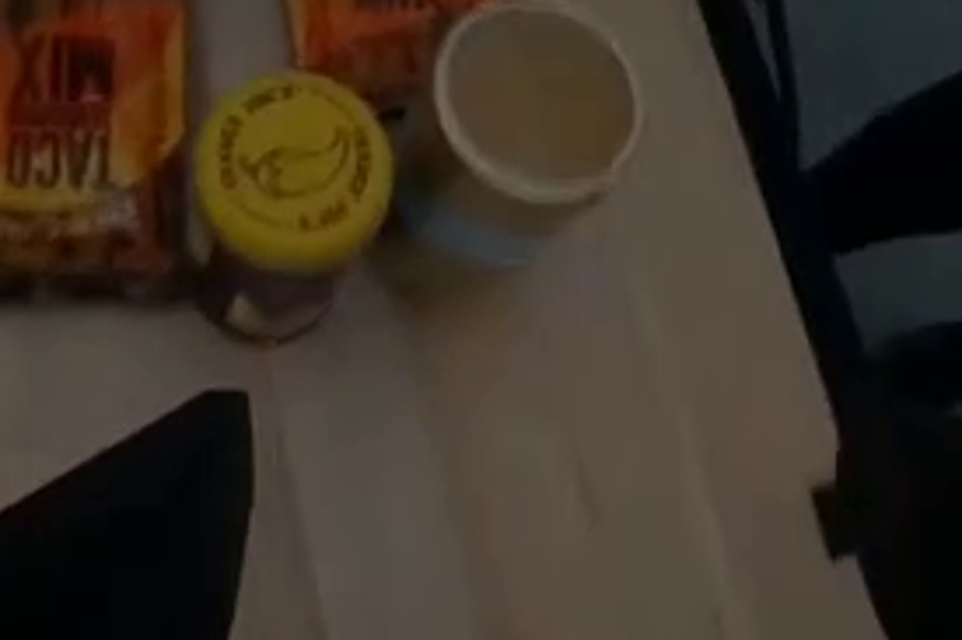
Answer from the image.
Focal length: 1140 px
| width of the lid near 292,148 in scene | 0.047 m |
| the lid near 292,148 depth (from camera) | 0.278 m |
